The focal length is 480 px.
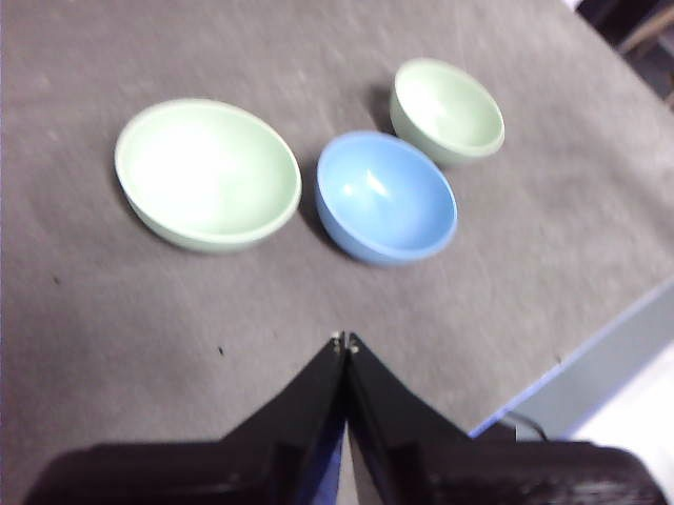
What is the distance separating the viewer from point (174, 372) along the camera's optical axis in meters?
0.337

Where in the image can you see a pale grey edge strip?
(591, 368)

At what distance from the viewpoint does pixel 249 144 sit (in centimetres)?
42.2

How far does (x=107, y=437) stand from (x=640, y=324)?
558mm

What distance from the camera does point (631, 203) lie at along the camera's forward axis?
2.182 ft

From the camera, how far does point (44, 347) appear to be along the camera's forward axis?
0.316m

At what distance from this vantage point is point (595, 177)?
2.183 feet

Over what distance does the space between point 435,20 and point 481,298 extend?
1.541 ft

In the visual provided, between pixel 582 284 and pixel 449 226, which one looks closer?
pixel 449 226

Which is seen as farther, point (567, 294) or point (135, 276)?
point (567, 294)

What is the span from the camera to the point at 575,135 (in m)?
0.705

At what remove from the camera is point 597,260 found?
575 millimetres

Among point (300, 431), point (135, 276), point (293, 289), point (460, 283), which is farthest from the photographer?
point (460, 283)

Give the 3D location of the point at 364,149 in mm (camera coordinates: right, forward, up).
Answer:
(19, 457, 99)

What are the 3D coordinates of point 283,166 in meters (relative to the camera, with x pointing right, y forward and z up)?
(-0.052, 0.410, 0.074)

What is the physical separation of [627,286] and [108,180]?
564 millimetres

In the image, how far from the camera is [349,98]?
56.0 cm

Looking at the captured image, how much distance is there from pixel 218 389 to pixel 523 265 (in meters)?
0.348
